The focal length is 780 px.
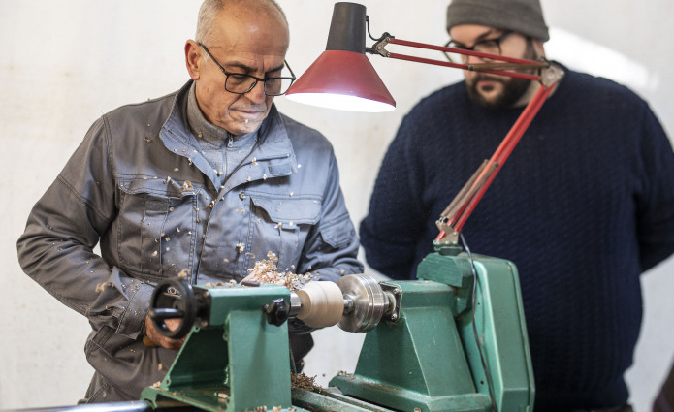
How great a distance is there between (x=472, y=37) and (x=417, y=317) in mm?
983

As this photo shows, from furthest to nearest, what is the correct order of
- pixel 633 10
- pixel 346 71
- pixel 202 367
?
pixel 633 10 > pixel 346 71 > pixel 202 367

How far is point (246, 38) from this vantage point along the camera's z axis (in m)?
1.67

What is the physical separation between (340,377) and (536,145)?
986mm

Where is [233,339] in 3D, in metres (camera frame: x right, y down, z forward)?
(-0.17, 0.22, 1.28)

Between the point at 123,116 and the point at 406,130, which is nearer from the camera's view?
the point at 123,116

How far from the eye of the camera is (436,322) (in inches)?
63.2

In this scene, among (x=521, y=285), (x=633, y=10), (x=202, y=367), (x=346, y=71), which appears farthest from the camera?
(x=633, y=10)

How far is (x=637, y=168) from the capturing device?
7.53 feet

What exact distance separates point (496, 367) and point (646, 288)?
6.90ft

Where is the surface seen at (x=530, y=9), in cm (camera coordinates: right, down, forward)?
(56, -57, 227)

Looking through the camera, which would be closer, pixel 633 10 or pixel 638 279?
pixel 638 279

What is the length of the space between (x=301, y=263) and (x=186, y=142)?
39cm

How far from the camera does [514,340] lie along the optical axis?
1.62 meters

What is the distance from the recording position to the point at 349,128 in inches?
88.3

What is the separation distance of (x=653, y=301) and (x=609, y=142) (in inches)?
55.1

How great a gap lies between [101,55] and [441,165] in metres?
0.99

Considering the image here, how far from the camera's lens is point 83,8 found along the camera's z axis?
1.76 m

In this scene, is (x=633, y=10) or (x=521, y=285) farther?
(x=633, y=10)

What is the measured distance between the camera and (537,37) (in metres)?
2.28

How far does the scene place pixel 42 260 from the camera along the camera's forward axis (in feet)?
5.25

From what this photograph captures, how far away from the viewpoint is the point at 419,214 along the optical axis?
7.60 feet

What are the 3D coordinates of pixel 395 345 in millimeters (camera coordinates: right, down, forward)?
(118, 283, 1576)
